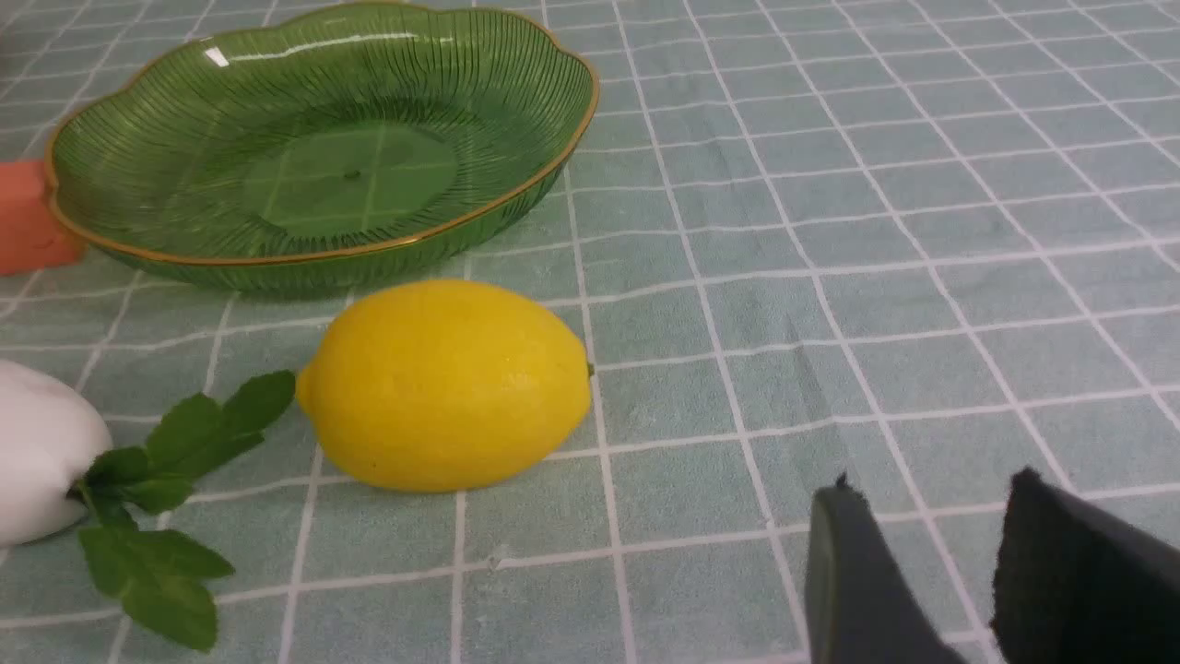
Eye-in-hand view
11 cm of clearance, enough for the lemon? Write 1 for yes and 0 for no.
1
Do you think the lemon or the orange cube is closer to the camera?
the lemon
